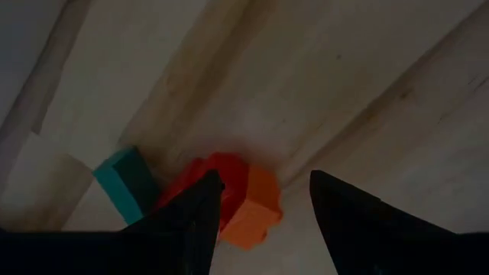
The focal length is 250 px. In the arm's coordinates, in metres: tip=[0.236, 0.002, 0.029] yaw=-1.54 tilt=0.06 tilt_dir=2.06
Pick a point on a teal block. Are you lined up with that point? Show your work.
Teal block: pixel (125, 179)
Going straight down, the gripper lands at: (267, 149)
Offset right in the picture ≈ -0.077 m
Offset up in the picture ≈ -0.013 m
Picture right, in the arm's axes = (cos(yaw), sin(yaw)) = (cos(-1.54), sin(-1.54)) = (0.031, -1.000)
Picture up, in the arm's axes = (-sin(yaw), cos(yaw)) = (1.000, 0.031)
Move = offset right × picture right + offset up × picture up = -0.077 × (0.031, -1.000) + (-0.013) × (1.000, 0.031) = (-0.015, 0.077) m
Goal = tip + move = (0.236, 0.002) + (-0.015, 0.077) = (0.221, 0.079) m
Distance to move = √((-0.015)² + 0.077²) = 0.078 m
Lined up (within 0.02 m)? 0.078 ≥ 0.02, so no
